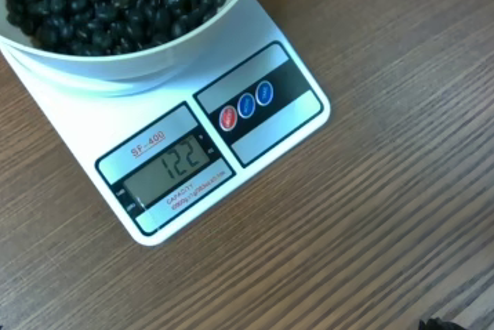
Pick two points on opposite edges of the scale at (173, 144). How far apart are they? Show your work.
Real size ~ 14.9 cm
Edges: (72, 150), (266, 13)
Size in the image = sqrt((266 - 72)**2 + (150 - 13)**2) = 237 px
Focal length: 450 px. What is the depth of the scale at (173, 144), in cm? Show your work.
Distance = focal length * real size / size in the image = 450 * 14.9 / 237 = 28.3 cm
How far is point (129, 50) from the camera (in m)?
0.24
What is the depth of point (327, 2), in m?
0.32
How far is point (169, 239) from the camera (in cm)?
28.4
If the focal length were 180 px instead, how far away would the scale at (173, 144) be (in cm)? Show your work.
Distance = focal length * real size / size in the image = 180 * 14.9 / 237 = 11.3 cm
